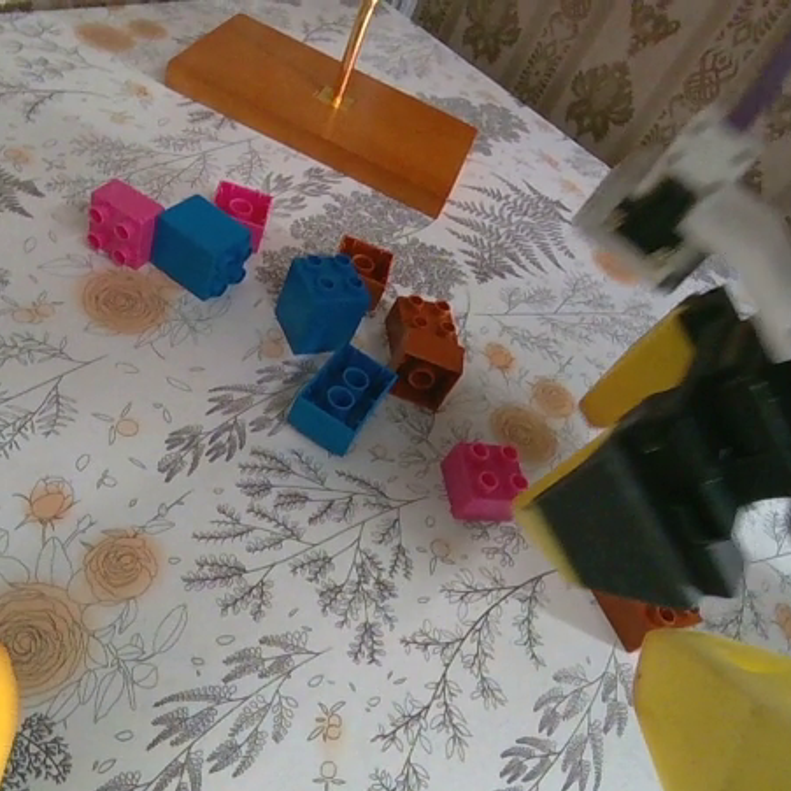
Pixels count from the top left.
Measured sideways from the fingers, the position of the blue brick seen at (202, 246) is 5.6 centimetres left.
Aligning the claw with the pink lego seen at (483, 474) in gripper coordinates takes 7.6 centimetres right and 8.5 centimetres down.
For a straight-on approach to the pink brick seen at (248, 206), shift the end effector 3.8 centimetres left and 1.4 centimetres up.
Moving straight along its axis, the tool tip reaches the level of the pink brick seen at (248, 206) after 32.7 centimetres.
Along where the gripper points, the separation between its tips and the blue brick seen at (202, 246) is 27.0 centimetres.
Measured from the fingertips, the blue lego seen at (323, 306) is 25.2 centimetres away.
